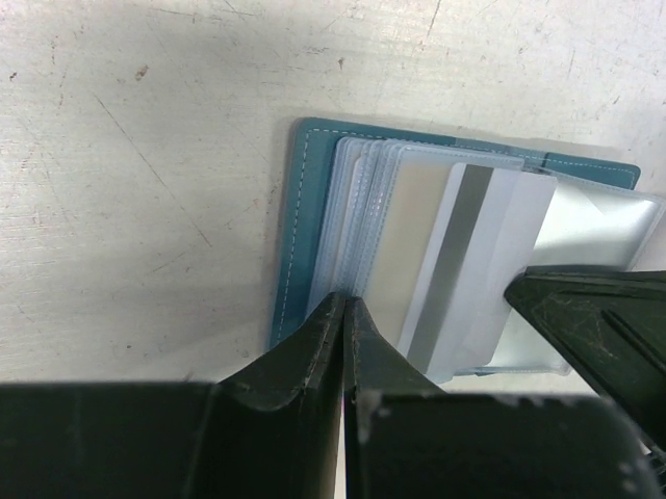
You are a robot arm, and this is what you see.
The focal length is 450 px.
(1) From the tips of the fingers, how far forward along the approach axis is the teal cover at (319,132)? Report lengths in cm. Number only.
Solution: 3.3
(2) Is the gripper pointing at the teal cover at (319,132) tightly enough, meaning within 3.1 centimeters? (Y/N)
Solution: N
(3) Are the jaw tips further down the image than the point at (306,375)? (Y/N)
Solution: N
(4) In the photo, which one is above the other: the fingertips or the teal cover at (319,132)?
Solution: the teal cover at (319,132)
